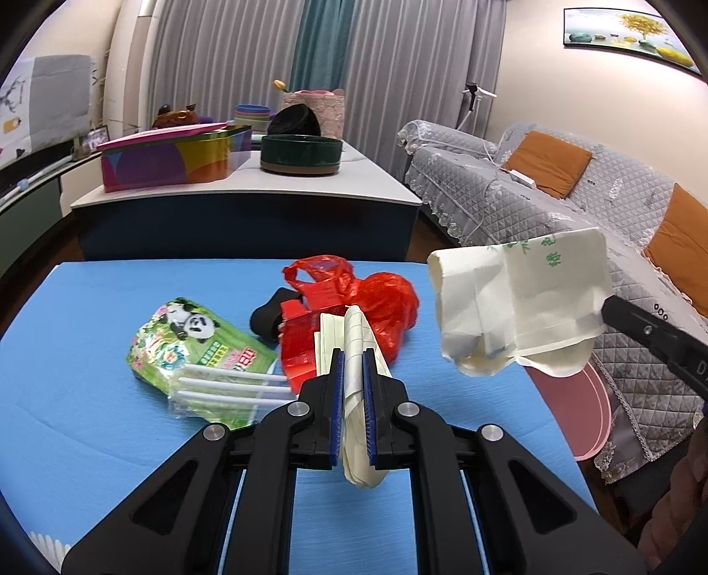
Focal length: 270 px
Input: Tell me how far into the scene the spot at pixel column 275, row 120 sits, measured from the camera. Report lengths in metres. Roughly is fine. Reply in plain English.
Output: I'd estimate 0.65 metres.
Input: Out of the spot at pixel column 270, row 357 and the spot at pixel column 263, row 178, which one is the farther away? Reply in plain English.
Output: Probably the spot at pixel column 263, row 178.
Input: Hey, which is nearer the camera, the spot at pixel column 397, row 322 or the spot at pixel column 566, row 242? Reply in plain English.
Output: The spot at pixel column 566, row 242 is closer to the camera.
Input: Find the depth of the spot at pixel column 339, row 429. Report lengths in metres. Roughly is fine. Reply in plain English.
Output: Approximately 0.07 metres.
